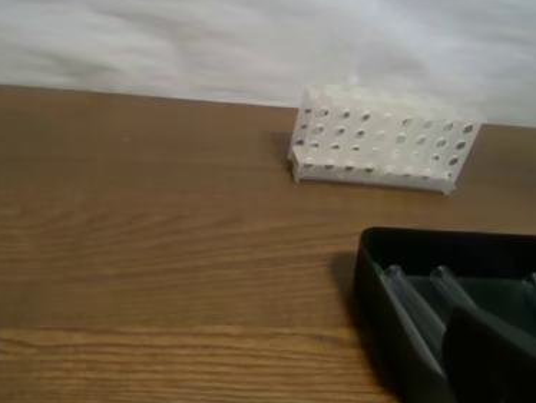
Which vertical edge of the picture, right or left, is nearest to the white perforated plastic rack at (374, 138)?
right

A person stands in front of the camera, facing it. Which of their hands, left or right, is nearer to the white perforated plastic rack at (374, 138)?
left

